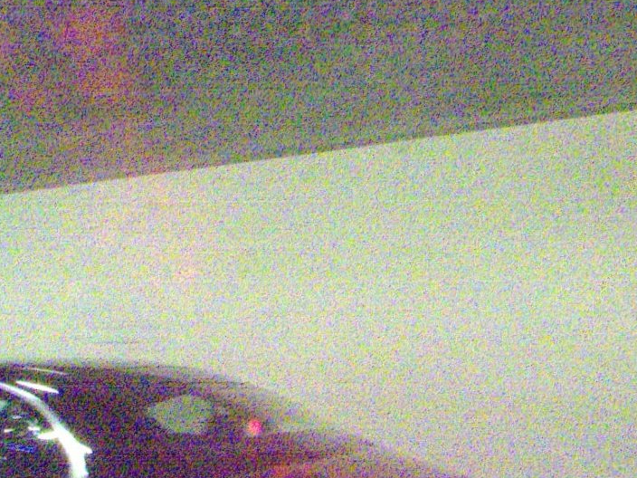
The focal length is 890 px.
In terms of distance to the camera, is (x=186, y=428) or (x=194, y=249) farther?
(x=194, y=249)

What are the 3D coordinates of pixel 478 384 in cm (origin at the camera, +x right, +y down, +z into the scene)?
(117, 104, 671)

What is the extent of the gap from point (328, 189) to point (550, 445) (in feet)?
8.27

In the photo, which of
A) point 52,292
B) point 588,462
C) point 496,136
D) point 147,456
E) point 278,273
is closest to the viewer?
point 147,456

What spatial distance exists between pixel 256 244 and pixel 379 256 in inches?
43.9

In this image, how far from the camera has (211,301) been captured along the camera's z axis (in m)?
7.81

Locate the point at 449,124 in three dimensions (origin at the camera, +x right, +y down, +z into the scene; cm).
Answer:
(93, -79, 675)

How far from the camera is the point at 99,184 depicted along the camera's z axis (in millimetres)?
8220

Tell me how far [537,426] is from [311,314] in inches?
78.1

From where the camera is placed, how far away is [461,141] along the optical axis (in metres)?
6.71

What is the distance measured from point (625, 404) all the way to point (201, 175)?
12.5ft

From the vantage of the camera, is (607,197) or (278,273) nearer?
(607,197)

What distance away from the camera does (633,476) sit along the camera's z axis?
6.08 meters

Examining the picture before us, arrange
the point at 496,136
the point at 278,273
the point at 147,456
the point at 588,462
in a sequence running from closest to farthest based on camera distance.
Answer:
the point at 147,456
the point at 588,462
the point at 496,136
the point at 278,273

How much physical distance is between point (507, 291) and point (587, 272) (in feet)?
1.87

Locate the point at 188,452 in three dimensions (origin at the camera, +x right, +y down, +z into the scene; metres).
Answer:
(-0.42, 0.66, 2.79)

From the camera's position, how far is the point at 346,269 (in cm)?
724

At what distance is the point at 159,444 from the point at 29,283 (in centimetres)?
650

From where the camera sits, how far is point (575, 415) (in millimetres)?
6371

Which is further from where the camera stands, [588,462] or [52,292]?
[52,292]

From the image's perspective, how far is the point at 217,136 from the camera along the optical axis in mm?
7551

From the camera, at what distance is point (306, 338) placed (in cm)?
738

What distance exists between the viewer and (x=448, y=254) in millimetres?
6870
